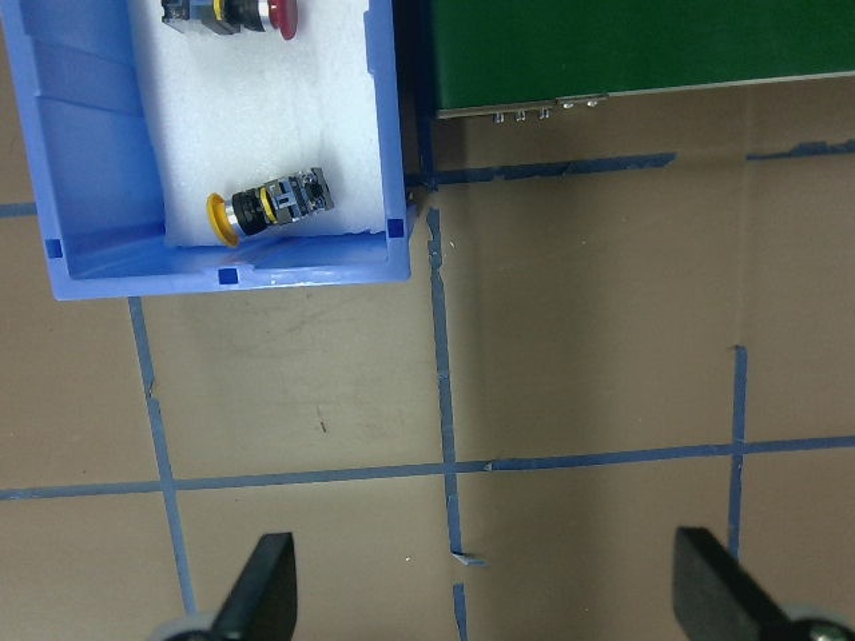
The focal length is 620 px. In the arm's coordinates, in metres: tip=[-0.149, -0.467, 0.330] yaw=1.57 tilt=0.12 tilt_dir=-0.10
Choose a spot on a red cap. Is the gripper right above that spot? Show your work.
Red cap: pixel (283, 23)
Where the gripper would land: (452, 298)
Offset right in the image ≈ -0.108 m
Offset up in the image ≈ 0.190 m
Image right, in the arm's axes = (cos(yaw), sin(yaw)) = (cos(1.57), sin(1.57)) = (0.001, 1.000)
Image up, in the arm's axes = (-sin(yaw), cos(yaw)) = (-1.000, 0.001)
Move = offset right × image right + offset up × image up = -0.108 × (0.001, 1.000) + 0.190 × (-1.000, 0.001) = (-0.190, -0.108) m
New position = tip + move = (-0.149, -0.467) + (-0.190, -0.108) = (-0.339, -0.575) m
Distance to move = √((-0.190)² + (-0.108)²) = 0.219 m
Lined up (within 0.02 m)? 0.219 ≥ 0.02, so no
